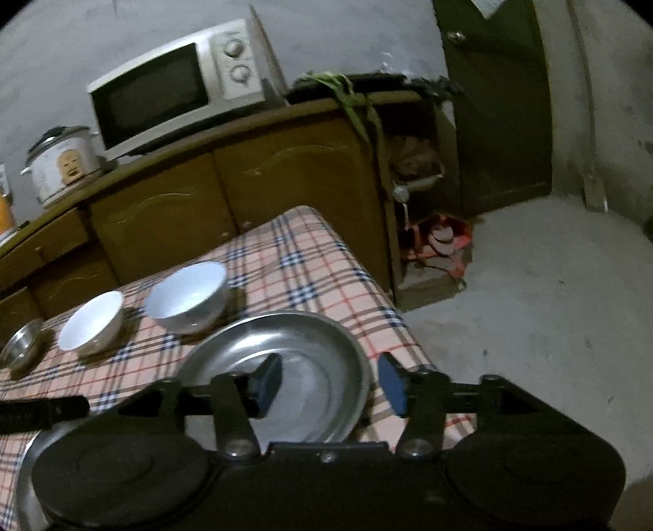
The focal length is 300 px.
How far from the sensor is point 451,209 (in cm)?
133.9

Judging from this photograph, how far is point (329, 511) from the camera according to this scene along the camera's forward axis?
40 mm

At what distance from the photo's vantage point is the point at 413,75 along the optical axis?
2.581 feet

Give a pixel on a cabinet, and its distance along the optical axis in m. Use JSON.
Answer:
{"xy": [285, 171], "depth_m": 0.666}

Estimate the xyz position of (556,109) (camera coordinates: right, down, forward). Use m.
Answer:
(1.392, -1.075, 1.216)

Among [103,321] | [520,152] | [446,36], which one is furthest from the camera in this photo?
[520,152]

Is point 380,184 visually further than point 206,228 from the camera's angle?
Yes

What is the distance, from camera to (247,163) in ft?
2.09

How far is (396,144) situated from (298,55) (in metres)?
0.54

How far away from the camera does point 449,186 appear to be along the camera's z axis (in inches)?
49.91

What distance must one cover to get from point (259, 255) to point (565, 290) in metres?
1.06

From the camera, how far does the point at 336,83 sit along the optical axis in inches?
21.66

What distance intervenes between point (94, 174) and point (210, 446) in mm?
988

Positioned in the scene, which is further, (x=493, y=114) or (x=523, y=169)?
(x=523, y=169)

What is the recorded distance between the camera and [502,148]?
1.29 m

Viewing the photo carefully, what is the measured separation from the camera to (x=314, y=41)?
2.851 ft

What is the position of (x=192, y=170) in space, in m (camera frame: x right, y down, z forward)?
(-0.310, -0.266, 0.615)

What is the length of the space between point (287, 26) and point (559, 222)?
1.57 metres

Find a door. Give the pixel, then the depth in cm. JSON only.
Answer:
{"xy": [498, 102], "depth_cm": 115.0}
